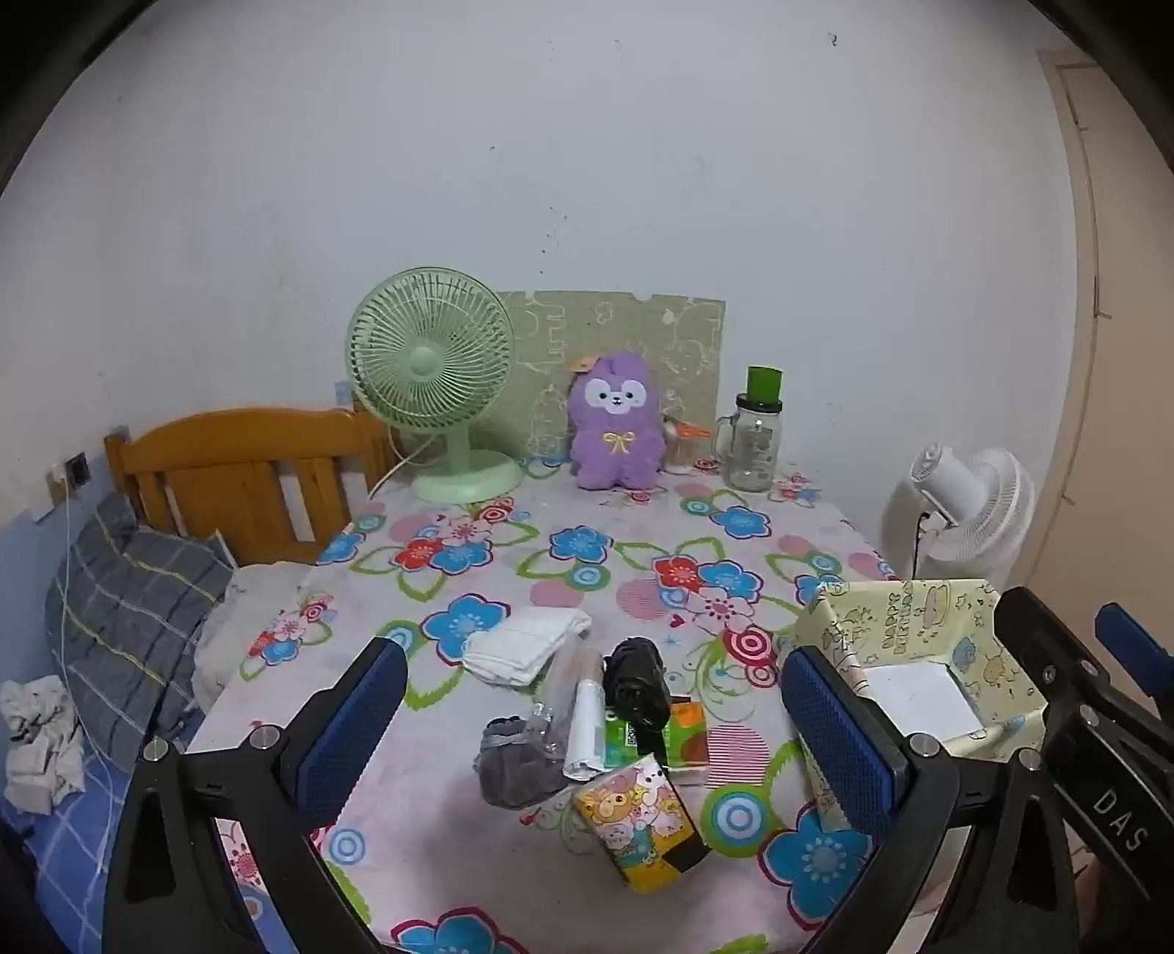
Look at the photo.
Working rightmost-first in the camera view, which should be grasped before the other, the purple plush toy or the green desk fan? The purple plush toy.
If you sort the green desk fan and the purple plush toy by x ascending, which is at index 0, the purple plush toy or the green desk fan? The green desk fan.
